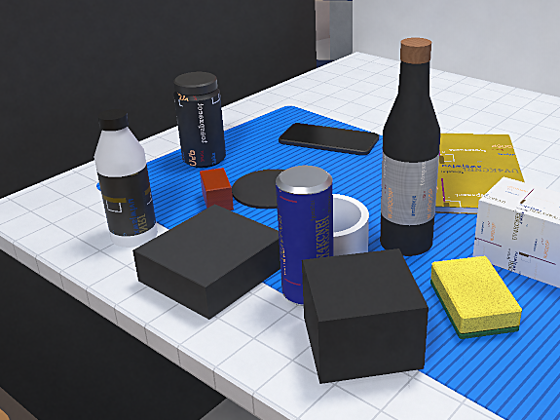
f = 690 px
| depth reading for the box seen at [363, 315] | 0.557m |
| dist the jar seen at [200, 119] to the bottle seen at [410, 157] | 0.338m |
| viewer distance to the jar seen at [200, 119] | 0.918m |
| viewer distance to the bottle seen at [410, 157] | 0.688m |
